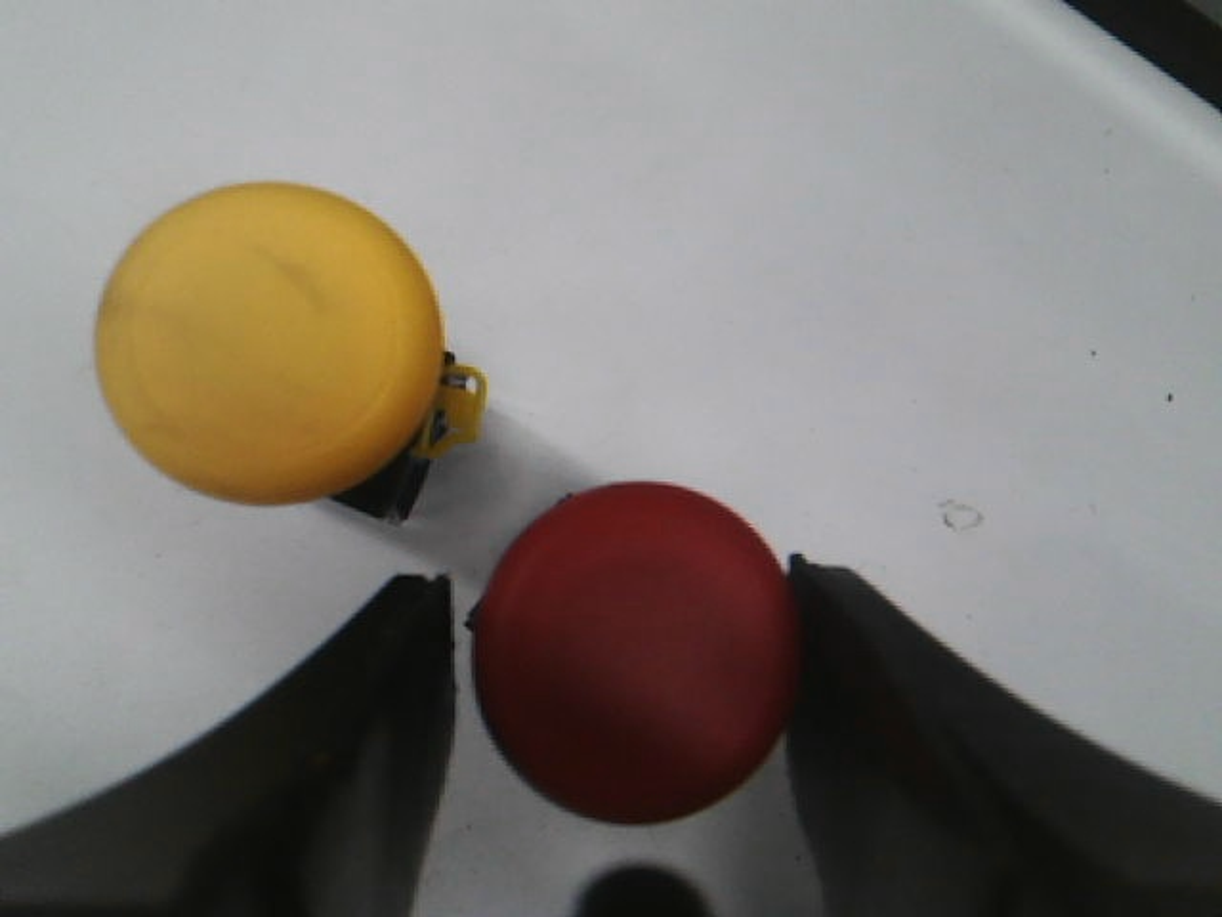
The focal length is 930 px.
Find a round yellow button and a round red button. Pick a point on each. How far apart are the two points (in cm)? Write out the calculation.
Round yellow button: at (272, 341), depth ≈ 10.6 cm
Round red button: at (634, 650), depth ≈ 10.5 cm
Offset across the image ≈ 5.4 cm
Depth offset = 10.6 - 10.5 = 0.1 cm
Distance = √(offset across the image² + depth offset²) = √(5.4² + 0.1²) = 5.4 cm
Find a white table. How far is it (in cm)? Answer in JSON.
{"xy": [804, 232], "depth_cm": 20.1}
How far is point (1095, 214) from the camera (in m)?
0.21
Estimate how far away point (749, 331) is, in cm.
19.5
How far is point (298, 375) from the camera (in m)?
0.11
